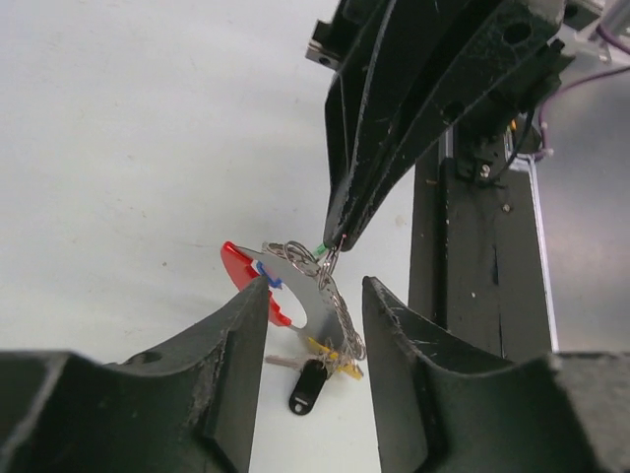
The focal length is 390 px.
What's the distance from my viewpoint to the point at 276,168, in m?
0.44 metres
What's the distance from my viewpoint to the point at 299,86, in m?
0.51 metres
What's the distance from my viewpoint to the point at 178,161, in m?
0.43 metres
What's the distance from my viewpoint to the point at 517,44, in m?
0.13 metres
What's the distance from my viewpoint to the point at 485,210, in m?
0.46 metres
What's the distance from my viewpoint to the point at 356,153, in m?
0.16 metres
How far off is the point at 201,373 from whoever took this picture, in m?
0.06 metres
